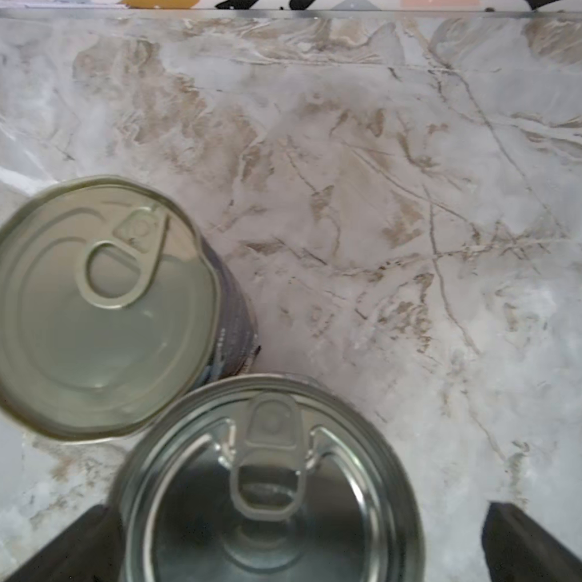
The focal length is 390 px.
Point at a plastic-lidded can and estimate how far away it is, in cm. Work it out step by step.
Pixel: (109, 314)
Edge pixels: (35, 196), (154, 418)
Apparent span = sqrt((154 - 35)**2 + (418 - 196)**2) = 252 px
True span ~ 7.3 cm
Distance = focal length * true span / apparent span = 390 * 7.3 / 252 = 11.3 cm
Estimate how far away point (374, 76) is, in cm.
24.4
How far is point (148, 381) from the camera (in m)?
0.11
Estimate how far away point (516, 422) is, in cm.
21.5
